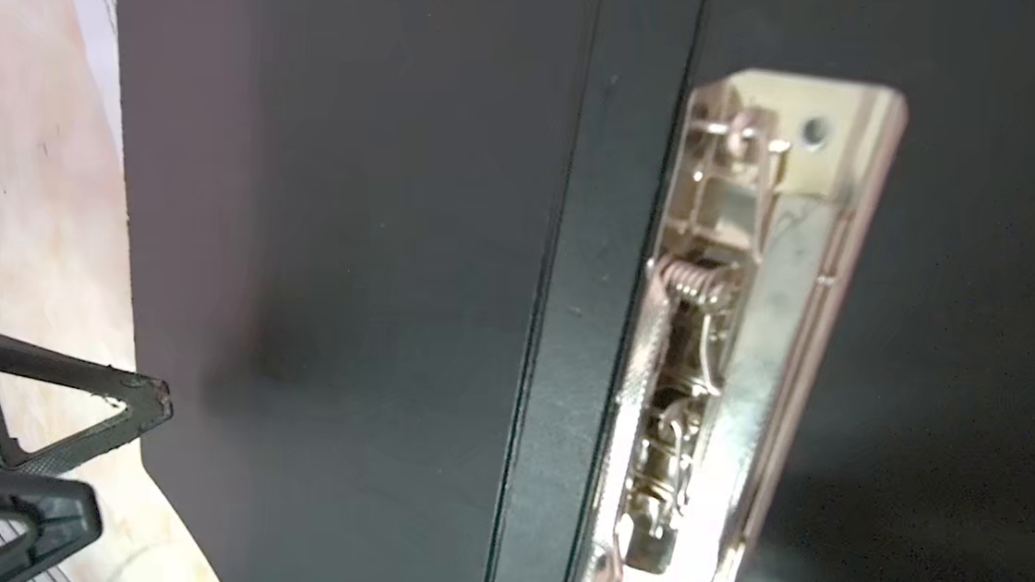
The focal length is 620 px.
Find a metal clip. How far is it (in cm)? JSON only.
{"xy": [789, 141], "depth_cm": 9.7}
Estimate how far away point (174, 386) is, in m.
0.265
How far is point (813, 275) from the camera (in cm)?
9.8
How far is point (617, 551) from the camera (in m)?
0.132
